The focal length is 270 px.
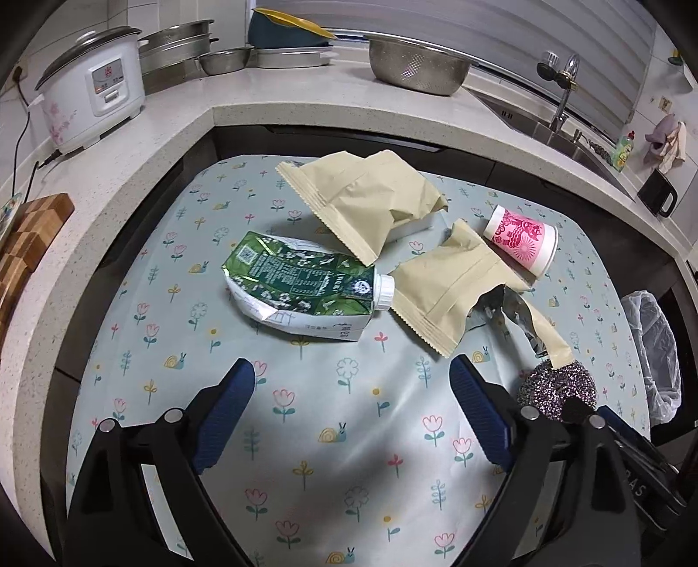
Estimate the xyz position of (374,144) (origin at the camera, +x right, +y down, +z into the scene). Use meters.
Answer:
(0.039, -0.222, 0.388)

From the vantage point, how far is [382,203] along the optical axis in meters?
0.192

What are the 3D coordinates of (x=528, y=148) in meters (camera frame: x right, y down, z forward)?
(0.328, -0.249, 0.367)

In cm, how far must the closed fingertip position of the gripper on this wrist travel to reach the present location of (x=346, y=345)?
7.4

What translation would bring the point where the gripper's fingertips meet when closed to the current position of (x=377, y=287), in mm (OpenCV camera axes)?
(19, -32, 58)

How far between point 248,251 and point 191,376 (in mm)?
110

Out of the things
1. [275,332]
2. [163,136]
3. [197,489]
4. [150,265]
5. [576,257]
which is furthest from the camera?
[576,257]

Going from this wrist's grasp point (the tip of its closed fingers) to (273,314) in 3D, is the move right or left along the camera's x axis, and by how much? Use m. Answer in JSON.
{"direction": "left", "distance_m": 0.053}

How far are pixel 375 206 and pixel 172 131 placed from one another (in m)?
0.324

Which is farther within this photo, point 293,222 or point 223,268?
point 293,222

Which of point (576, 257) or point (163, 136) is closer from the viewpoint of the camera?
point (163, 136)

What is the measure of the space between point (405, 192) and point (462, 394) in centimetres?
15.5

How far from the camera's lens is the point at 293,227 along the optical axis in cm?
27.5

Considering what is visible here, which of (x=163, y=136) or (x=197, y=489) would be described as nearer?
(x=197, y=489)

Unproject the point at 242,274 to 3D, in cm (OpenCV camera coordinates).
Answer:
(-8.1, -0.7, 19.1)

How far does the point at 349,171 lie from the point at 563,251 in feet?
1.109

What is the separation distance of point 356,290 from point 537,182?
46.5 centimetres

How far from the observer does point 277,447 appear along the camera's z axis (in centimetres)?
15.3

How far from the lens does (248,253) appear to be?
200 mm

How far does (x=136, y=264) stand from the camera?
0.232 m

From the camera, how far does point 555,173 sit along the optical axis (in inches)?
14.53

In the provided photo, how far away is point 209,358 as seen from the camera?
186 mm

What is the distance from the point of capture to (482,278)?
0.208m

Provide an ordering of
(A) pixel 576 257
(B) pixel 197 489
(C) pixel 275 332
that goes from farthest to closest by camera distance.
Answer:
(A) pixel 576 257
(C) pixel 275 332
(B) pixel 197 489

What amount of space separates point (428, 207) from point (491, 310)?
0.114 m

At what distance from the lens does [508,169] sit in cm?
39.7

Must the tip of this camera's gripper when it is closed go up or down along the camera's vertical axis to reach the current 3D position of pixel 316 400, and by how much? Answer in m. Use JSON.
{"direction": "down", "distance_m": 0.048}
